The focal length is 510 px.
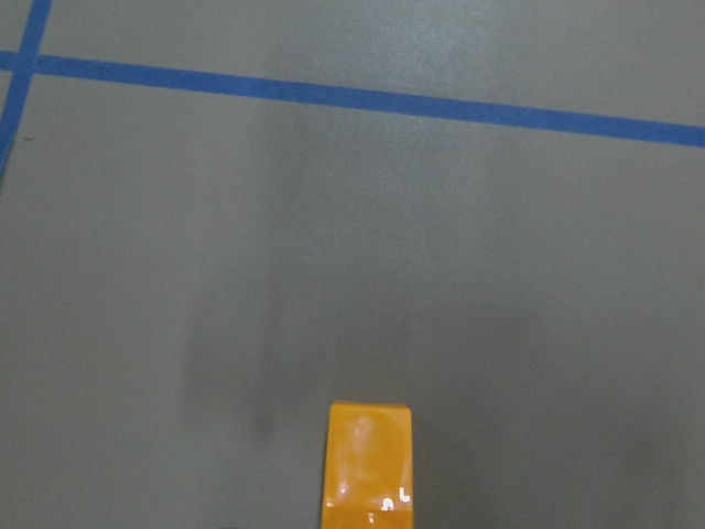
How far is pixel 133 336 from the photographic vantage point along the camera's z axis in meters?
0.203

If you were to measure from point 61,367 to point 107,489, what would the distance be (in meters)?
0.051

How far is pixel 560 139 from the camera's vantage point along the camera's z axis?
0.215m

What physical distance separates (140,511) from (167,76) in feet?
0.585

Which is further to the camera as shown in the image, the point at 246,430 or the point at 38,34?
the point at 38,34

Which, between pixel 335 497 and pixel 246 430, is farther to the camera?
pixel 246 430

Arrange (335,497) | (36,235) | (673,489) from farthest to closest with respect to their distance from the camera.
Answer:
(36,235)
(673,489)
(335,497)

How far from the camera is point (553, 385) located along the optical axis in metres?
0.198

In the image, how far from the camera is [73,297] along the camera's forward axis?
0.207 m

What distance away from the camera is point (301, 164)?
8.47 inches

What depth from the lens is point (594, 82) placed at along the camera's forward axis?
0.220m

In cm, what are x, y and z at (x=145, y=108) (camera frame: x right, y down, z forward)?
(-9.0, -6.7, 22.1)

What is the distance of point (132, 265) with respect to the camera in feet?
0.684

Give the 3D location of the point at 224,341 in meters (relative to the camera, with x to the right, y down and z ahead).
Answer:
(-0.052, 0.031, 0.203)

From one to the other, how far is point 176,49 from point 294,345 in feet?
0.463

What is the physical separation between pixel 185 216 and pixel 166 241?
13 mm

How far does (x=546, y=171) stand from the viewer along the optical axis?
8.39 inches

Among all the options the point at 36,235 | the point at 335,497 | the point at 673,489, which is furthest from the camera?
the point at 36,235

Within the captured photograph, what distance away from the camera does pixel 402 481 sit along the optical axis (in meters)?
0.159

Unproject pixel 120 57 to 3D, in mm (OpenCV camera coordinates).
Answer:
(-103, -91, 226)

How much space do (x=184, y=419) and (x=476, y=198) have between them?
146 mm

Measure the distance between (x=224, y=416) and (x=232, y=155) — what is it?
0.106 meters

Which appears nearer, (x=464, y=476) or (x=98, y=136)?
(x=464, y=476)
